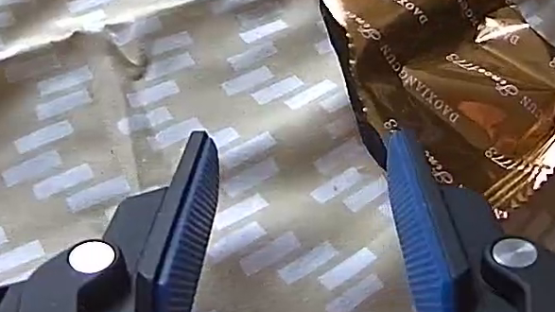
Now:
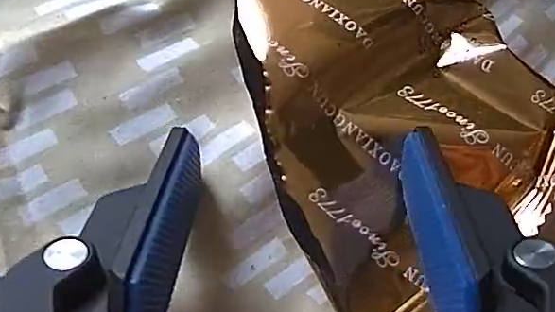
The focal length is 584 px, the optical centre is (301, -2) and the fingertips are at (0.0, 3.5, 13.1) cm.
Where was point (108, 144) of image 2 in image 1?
[219, 93]
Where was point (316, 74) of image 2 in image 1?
[386, 38]
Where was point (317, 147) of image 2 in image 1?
[389, 90]
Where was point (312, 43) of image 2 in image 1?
[382, 16]
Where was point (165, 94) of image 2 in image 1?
[263, 60]
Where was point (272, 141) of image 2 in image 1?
[356, 83]
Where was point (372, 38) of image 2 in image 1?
[426, 16]
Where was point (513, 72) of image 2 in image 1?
[535, 45]
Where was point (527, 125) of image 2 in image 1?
[547, 83]
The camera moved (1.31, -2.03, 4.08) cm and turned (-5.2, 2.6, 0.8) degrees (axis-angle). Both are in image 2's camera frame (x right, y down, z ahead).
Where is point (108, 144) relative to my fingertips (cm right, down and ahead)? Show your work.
Same point in image 1: (219, 93)
Lens distortion: large, but it has little effect on this depth
Without the rotation = (219, 93) rotated by (5.2, -2.6, -0.8) degrees = (194, 41)
Parallax in y = 41 - 144 = -103 px
Pixels from centre = 41 - (-2) = 43 px
Depth = (focal length · move down - pixels from centre · move ahead) / parallax = (584 · (-2.03) - 43 · 4.08) / (-103) = (-1185.52 - 175.44) / (-103) = -1360.96 / (-103) = 13.2 cm
Right of the camera ≈ -4.6 cm
Down from the camera ≈ 3.5 cm
From the fingertips = (right, down, depth) - fingertips = (-4.6, 3.5, 13.2) - (0.0, 3.5, 13.1) = (-4.6, 0.0, 0.1) cm
Between the fingers? maybe
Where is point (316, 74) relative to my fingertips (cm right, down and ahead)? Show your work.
Same point in image 1: (386, 38)
Lens distortion: small
Without the rotation = (386, 38) rotated by (5.2, -2.6, -0.8) degrees = (359, -16)
Parallax in y = -16 - 74 = -90 px
Pixels from centre = -16 - (-2) = -14 px
Depth = (focal length · move down - pixels from centre · move ahead) / parallax = (584 · (-2.03) - (-14) · 4.08) / (-90) = (-1185.52 - (-57.12)) / (-90) = -1128.4 / (-90) = 12.5 cm
Right of the camera = (x - centre x) · depth / focal length = (316 - 301) · 12.5 / 584 = 0.3 cm
Down from the camera = (y - centre y) · depth / focal length = (74 - (-2)) · 12.5 / 584 = 1.6 cm
From the fingertips = (right, down, depth) - fingertips = (0.3, 1.6, 12.5) - (0.0, 3.5, 13.1) = (0.3, -1.9, -0.6) cm
Between the fingers? no
